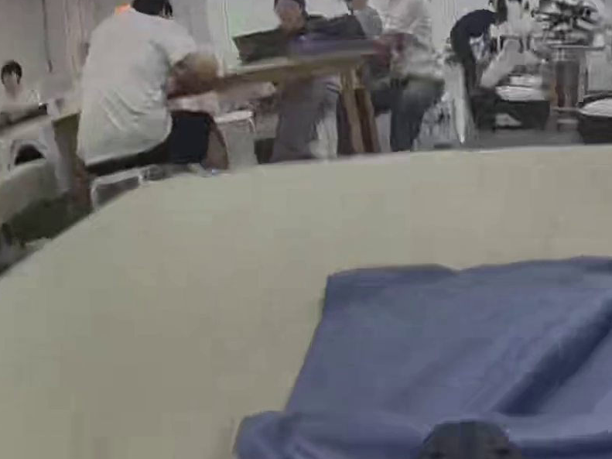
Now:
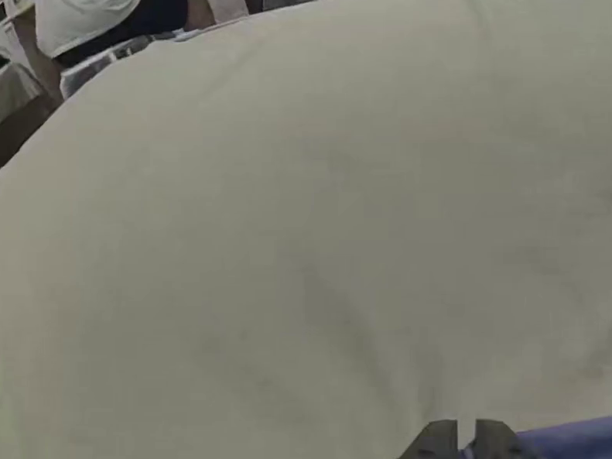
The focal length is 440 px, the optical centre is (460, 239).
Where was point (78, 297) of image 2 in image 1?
[137, 316]
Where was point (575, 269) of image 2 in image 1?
[420, 312]
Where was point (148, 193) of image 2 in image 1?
[187, 270]
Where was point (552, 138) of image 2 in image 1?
[434, 254]
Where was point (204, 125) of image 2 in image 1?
[226, 237]
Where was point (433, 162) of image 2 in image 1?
[362, 265]
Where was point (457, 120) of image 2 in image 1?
[383, 245]
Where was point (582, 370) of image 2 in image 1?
[408, 350]
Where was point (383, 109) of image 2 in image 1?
[341, 237]
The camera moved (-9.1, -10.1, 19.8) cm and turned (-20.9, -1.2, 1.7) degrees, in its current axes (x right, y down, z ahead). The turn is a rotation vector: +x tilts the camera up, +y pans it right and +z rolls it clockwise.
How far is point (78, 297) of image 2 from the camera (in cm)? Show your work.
Match in image 1: (137, 316)
Lens distortion: too large to triangulate
Depth ≈ 24.5 cm
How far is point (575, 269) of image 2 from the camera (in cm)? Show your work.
Match in image 1: (420, 312)
Lens distortion: small
Corrected for the turn = (420, 312) rotated by (20.9, 1.2, -1.7) degrees = (429, 151)
Shift in x = 429 - 575 = -146 px
Pixels from centre = 429 - 460 = -31 px
Depth = (focal length * move right - pixels from centre * move ahead) / shift = (440 * (-9.1) - (-31) * 19.8) / (-146) = (-4004 - (-613.8)) / (-146) = -3390.2 / (-146) = 23.2 cm
